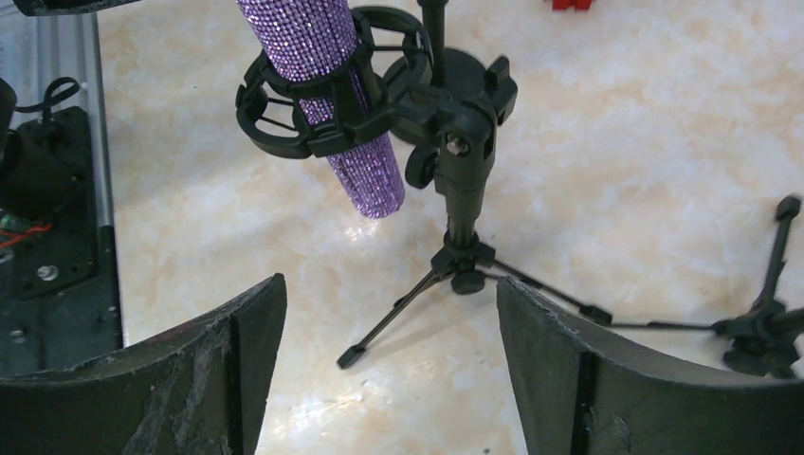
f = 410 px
Query: How big is the sideways gap from the hand to the glittery purple microphone, and which way? In centimeters, please.
Result: left 3.3
Query: Camera distance of the glittery purple microphone? In centimeters, please. Number only.
Result: 15.6
